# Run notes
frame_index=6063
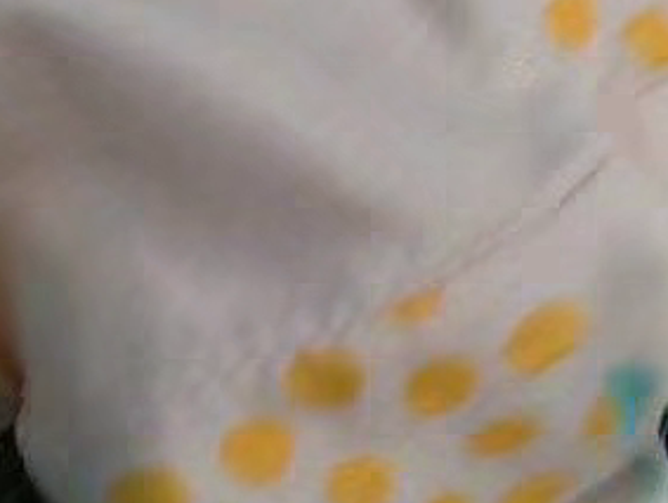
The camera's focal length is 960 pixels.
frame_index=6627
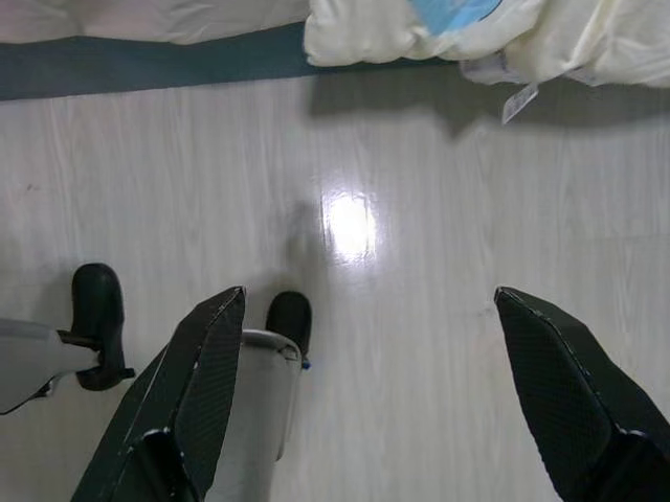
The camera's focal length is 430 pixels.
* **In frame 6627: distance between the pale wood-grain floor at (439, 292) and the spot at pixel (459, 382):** 5.9 inches.
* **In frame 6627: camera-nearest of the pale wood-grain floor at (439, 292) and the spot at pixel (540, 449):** The spot at pixel (540, 449).
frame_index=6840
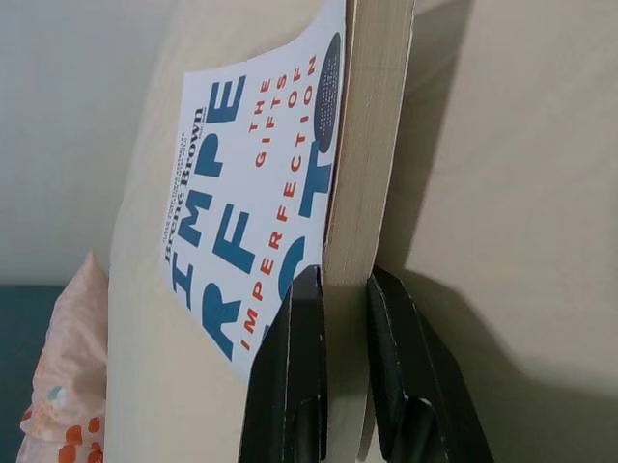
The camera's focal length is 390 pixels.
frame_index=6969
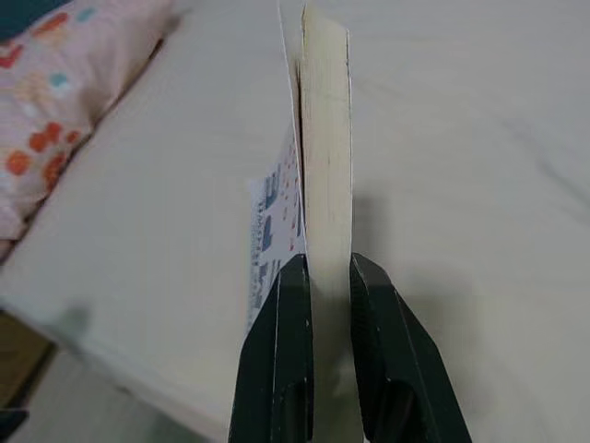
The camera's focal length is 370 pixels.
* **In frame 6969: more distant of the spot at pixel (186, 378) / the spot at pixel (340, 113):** The spot at pixel (186, 378).
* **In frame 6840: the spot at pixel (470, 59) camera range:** 3.7 inches.
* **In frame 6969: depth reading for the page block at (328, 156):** 4.3 inches.
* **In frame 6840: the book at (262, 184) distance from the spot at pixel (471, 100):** 3.0 inches.
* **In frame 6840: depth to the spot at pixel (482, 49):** 3.6 inches.
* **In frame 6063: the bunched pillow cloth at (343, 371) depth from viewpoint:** 3.2 inches.
